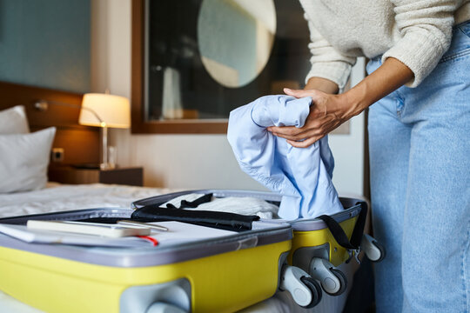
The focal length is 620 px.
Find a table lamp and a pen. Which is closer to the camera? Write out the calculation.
Table lamp: at (104, 117), depth ≈ 337.0 cm
Pen: at (143, 224), depth ≈ 100.8 cm
Depths: 100.8 < 337.0
Closer to the camera: pen
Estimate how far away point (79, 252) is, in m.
0.889
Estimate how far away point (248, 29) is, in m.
3.483
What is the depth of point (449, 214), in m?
1.289
